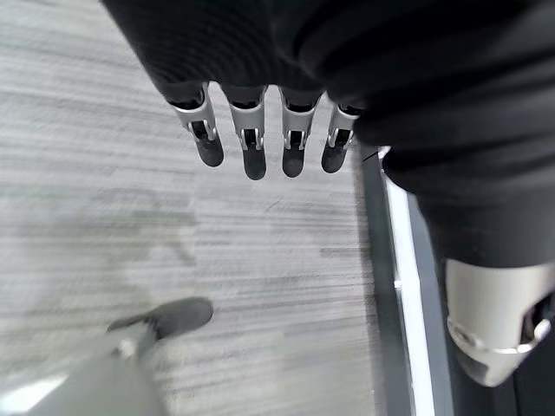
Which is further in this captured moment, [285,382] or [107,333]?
[285,382]

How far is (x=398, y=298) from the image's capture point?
0.55 metres

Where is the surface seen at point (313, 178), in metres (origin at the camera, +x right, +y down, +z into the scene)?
(0.067, -0.102, 0.615)

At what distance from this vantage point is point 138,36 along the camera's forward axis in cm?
6.8

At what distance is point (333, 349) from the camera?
59.0cm

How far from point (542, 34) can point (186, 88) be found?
9.3 cm

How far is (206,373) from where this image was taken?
0.50 meters

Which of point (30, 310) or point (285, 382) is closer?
point (30, 310)

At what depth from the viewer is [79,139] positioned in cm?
46.3

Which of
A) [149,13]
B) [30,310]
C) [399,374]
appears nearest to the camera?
[149,13]

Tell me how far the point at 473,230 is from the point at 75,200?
0.56 metres

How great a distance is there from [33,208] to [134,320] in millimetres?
242

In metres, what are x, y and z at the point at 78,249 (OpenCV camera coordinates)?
(-0.339, 0.042, 0.451)

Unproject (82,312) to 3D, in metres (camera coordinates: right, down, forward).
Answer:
(-0.328, 0.145, 0.445)

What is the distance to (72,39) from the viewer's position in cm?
47.3

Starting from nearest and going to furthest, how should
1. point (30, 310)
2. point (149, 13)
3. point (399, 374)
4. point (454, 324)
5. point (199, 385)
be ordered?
point (149, 13) < point (454, 324) < point (30, 310) < point (199, 385) < point (399, 374)

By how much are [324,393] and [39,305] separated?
0.54 meters

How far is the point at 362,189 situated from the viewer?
0.66 meters

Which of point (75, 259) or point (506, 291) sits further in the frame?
point (75, 259)

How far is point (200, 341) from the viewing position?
502 mm

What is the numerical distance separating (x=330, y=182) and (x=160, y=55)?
1.896 feet

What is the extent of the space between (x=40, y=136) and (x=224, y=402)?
0.56 metres

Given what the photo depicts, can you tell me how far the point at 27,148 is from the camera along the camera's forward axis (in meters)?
0.44
